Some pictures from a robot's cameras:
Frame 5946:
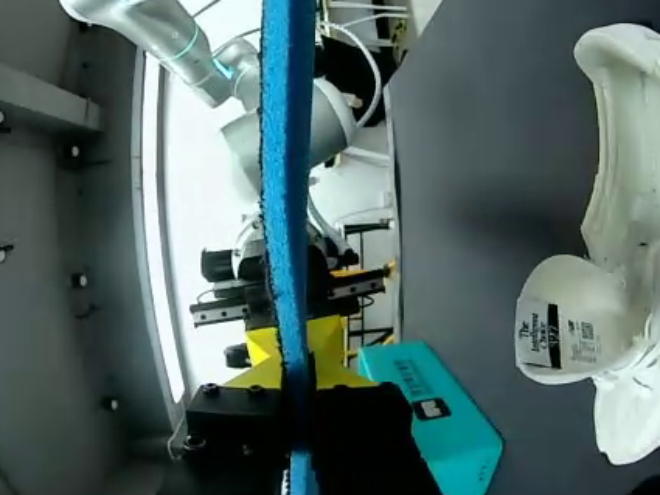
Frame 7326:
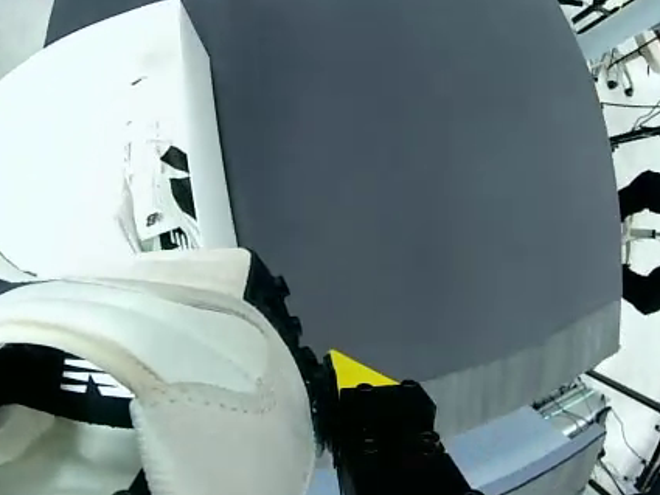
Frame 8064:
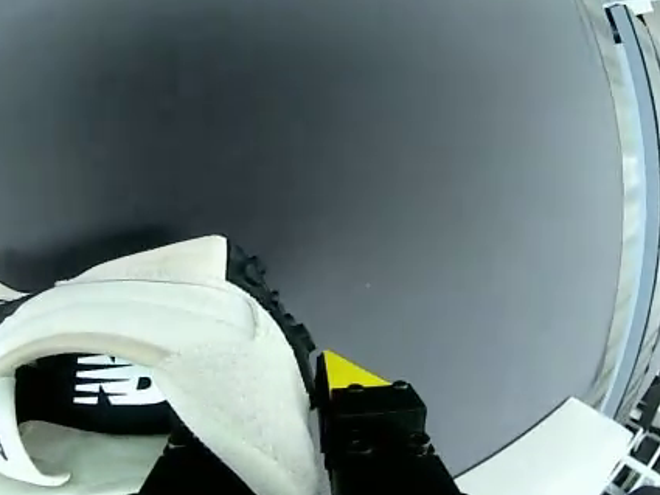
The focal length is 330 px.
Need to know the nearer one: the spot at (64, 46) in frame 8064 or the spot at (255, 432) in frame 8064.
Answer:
the spot at (255, 432) in frame 8064
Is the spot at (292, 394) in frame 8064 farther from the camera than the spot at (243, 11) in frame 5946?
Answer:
no
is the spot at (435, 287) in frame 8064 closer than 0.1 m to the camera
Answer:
no
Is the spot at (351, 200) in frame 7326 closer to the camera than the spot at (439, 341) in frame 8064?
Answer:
no
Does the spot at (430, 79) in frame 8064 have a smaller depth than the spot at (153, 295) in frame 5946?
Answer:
yes
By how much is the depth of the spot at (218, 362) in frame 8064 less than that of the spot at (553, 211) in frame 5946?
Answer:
0.22 m
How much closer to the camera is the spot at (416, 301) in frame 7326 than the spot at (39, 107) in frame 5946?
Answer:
1.18 m
